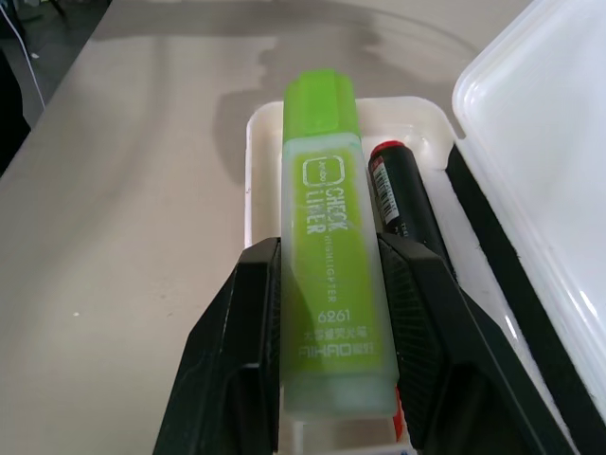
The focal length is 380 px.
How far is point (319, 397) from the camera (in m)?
0.075
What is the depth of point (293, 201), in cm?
10.1
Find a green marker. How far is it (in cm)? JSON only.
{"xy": [339, 369], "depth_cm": 7.5}
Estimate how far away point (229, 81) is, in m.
0.228
